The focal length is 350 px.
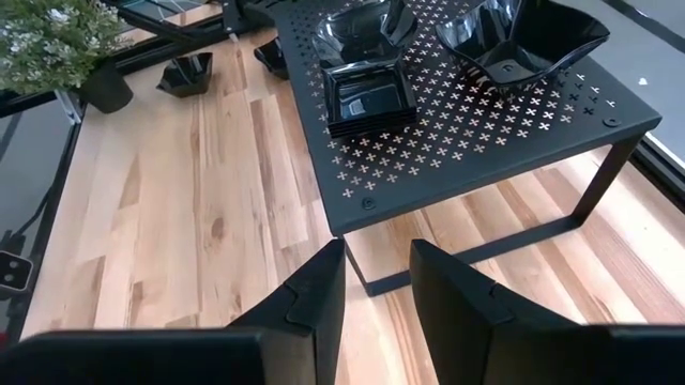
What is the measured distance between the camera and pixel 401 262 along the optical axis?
1.199ft

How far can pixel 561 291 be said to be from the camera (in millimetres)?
318

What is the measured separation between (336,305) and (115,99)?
0.704 metres

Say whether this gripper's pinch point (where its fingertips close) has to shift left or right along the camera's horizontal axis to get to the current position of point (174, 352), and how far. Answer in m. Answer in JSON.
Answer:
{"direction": "left", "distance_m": 0.028}

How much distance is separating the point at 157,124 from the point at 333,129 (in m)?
0.464

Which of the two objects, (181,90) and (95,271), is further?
(181,90)

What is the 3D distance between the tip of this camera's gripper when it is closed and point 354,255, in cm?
27.6

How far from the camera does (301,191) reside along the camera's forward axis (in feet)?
1.456

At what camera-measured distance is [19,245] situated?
1.489ft

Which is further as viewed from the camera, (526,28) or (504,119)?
(526,28)

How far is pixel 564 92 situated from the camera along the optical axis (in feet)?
0.822

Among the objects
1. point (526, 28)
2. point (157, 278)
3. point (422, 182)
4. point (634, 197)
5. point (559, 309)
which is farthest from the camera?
point (157, 278)

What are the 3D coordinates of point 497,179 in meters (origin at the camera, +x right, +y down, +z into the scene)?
(0.098, -0.010, 0.231)

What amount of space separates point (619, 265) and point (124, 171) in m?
0.642

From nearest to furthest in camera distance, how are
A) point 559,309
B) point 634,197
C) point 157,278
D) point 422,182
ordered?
point 422,182, point 559,309, point 634,197, point 157,278

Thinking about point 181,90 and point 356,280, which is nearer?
point 356,280

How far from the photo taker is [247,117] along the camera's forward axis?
54.6cm

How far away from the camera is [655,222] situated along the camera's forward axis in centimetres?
33.4

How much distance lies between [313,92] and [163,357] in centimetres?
29.3

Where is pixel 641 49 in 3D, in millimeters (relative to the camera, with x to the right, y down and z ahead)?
(1356, -668, 1598)

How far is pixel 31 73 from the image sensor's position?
49.3cm

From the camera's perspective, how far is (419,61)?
304 millimetres

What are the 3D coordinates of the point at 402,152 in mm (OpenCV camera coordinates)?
(38, -30, 250)

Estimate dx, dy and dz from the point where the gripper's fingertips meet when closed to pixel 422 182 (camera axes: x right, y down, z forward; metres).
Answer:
(0.038, -0.026, 0.124)

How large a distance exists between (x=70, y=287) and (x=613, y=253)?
0.613 meters

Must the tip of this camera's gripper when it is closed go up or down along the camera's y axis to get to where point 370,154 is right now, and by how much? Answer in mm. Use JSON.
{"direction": "up", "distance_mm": 47}

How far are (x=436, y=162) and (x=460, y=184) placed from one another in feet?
0.081
